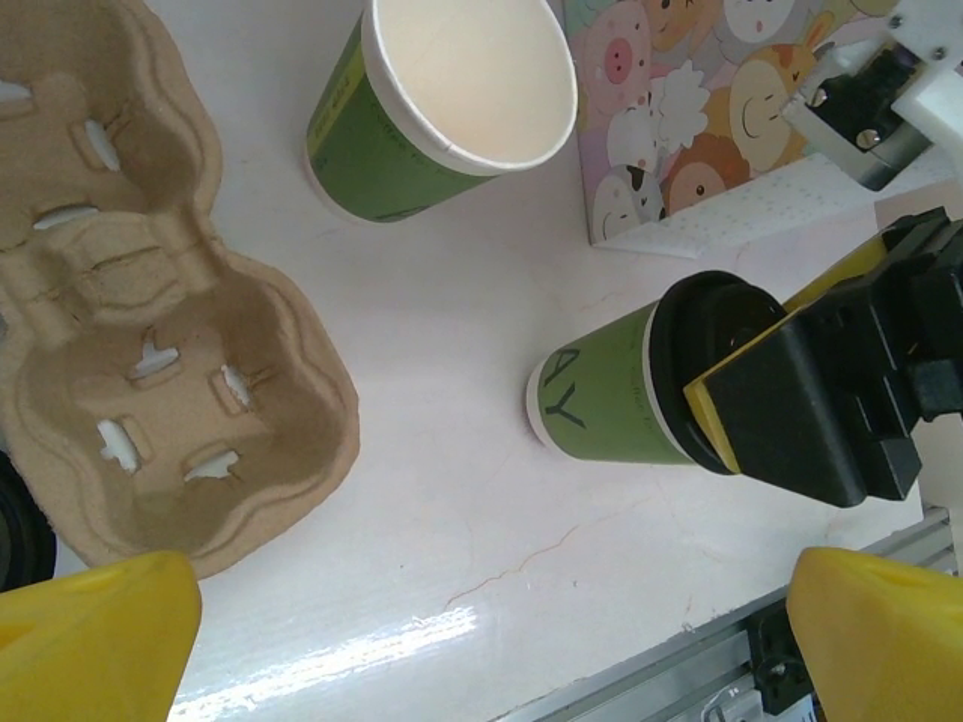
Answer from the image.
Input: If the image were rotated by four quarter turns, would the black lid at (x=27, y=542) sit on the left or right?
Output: left
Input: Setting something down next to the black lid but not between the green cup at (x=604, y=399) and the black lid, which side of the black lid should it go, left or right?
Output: left
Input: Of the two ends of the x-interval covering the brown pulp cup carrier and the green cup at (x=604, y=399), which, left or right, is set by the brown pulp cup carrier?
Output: left
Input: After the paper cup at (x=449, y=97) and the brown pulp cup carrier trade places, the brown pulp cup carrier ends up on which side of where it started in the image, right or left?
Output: right
